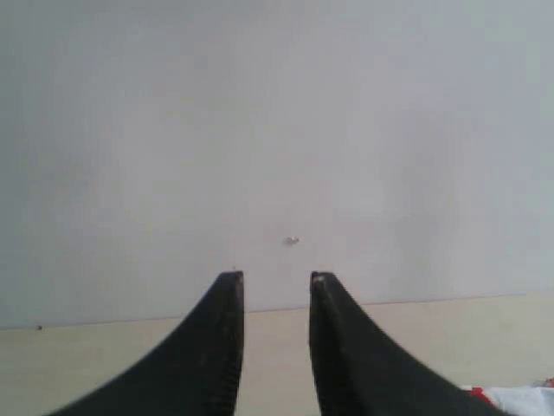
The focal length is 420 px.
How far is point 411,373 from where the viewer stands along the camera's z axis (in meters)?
0.071

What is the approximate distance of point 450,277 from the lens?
74.7cm

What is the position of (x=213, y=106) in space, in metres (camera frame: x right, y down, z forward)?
(-0.087, -0.116, 0.597)

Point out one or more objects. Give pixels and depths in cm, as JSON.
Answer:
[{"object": "shirt", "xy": [519, 401], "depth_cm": 46.8}]

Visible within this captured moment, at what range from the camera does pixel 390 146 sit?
25.73 inches

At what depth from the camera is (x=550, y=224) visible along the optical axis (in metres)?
0.741

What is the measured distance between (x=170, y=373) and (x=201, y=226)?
590 millimetres

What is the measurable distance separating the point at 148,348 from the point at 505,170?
2.026 ft

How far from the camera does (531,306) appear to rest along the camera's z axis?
29.32 inches

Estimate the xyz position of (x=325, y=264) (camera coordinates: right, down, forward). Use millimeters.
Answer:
(82, 126, 706)

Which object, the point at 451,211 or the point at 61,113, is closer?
the point at 61,113

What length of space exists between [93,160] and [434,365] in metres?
0.553

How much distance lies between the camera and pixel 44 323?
66.3 cm

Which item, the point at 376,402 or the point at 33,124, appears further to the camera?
the point at 33,124

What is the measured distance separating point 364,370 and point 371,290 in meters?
0.697

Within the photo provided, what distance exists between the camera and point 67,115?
0.575 metres

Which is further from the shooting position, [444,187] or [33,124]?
[444,187]

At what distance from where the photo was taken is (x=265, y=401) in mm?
523
